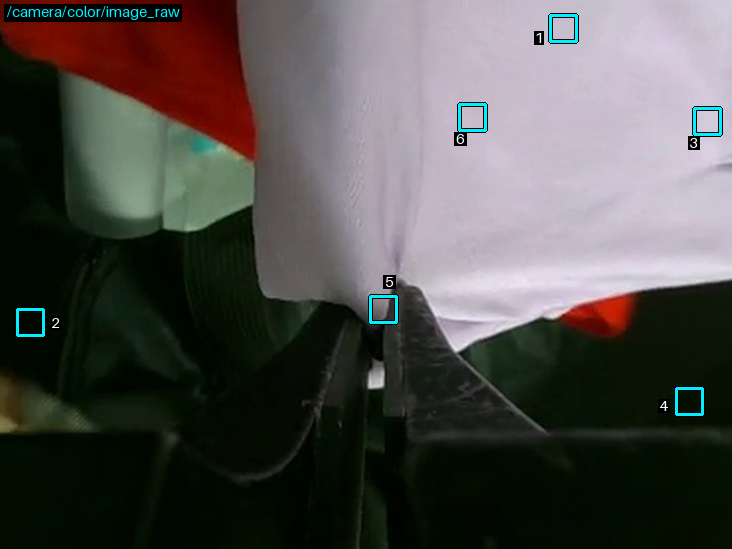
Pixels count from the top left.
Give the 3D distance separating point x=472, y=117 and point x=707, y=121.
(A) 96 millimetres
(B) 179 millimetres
(A)
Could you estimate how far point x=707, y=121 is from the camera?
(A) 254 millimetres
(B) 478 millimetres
(A)
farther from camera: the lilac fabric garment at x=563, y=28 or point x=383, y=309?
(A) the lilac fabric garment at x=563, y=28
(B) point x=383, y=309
(A)
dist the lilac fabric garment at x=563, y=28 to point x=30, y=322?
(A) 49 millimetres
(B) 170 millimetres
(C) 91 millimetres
(B)
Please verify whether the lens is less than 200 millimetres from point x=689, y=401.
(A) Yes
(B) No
(B)
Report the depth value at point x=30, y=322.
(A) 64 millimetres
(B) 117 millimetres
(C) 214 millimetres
(C)
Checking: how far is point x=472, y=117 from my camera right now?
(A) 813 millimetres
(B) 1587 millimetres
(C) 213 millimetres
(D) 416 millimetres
(C)
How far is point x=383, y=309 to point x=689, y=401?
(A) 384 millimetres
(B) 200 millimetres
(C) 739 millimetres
(B)
